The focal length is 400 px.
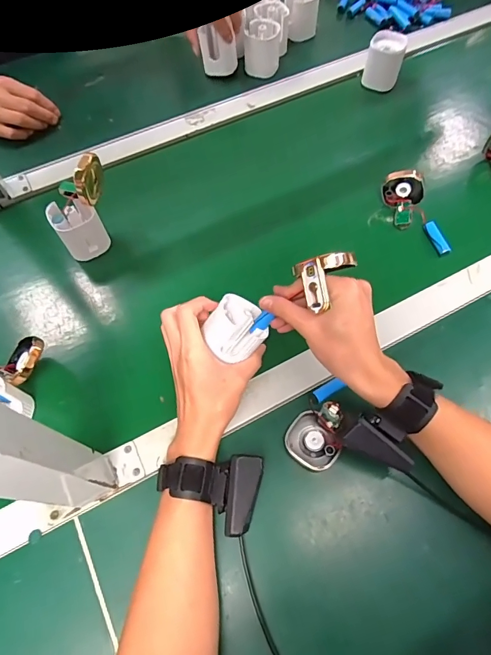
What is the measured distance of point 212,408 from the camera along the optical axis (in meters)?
0.379

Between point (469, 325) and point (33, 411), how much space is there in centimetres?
51.3

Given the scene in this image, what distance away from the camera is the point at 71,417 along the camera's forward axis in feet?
1.447

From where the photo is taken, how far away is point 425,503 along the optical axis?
39.2 cm

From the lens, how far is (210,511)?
362mm

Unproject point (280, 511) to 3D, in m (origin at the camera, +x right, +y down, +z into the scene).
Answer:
(0.035, 0.180, 0.394)

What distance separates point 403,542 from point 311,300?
24.8cm

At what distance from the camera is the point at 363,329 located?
349 mm

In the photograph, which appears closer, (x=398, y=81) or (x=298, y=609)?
(x=298, y=609)

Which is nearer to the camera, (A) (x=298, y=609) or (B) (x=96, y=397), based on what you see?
(A) (x=298, y=609)

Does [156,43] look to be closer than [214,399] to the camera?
No

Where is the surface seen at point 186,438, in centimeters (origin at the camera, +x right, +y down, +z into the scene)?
(-5.5, 10.3, 37.4)

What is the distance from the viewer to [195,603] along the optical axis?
0.321m

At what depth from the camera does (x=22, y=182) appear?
0.595 m

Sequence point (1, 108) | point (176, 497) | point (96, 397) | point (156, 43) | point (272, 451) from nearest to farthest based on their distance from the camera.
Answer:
1. point (176, 497)
2. point (272, 451)
3. point (96, 397)
4. point (1, 108)
5. point (156, 43)

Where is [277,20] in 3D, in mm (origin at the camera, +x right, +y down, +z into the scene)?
(54, -525, 686)

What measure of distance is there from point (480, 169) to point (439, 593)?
56.7 cm

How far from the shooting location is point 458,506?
37.4cm

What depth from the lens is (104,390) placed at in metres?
0.462

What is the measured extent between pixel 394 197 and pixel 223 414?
0.389m

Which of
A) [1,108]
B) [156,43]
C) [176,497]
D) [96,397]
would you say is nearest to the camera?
[176,497]

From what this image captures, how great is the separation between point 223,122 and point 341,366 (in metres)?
0.497

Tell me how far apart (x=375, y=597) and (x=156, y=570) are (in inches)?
7.85
